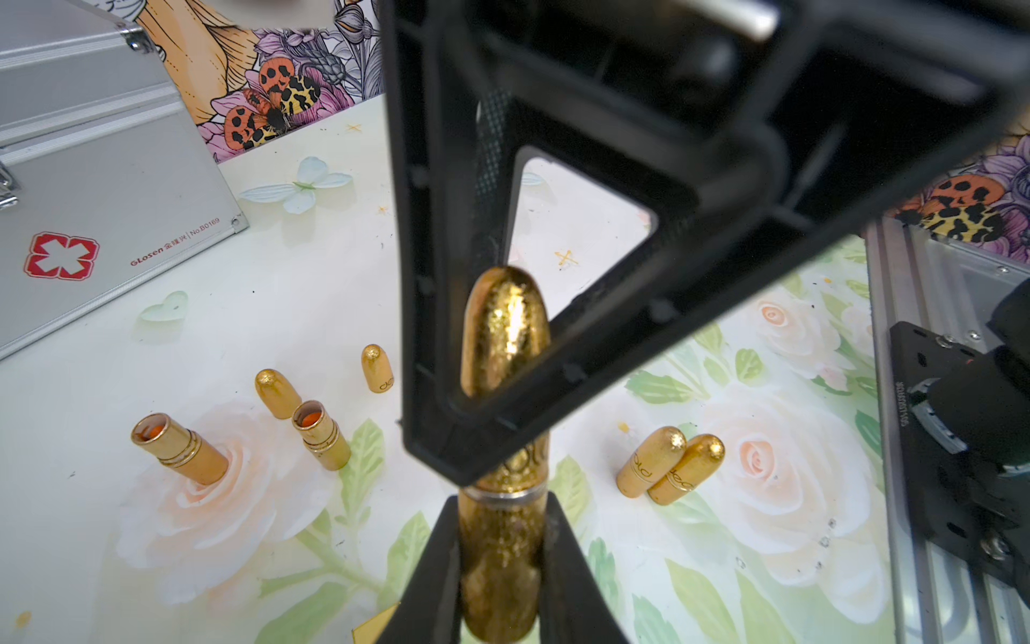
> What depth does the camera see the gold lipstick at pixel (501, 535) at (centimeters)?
7.8
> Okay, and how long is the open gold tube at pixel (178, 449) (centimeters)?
5.9
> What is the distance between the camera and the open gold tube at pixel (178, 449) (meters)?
0.202
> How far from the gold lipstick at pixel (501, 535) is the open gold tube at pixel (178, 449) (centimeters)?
22.1
